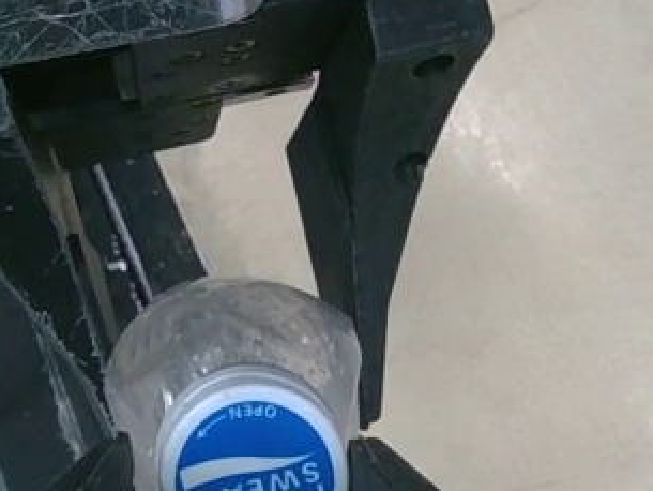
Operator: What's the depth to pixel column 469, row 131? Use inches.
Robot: I'd say 18.0 inches.
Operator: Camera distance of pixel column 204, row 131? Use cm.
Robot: That's 23.5 centimetres.
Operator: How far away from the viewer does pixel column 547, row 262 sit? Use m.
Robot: About 0.436 metres.
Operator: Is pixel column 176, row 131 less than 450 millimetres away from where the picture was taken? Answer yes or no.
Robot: yes
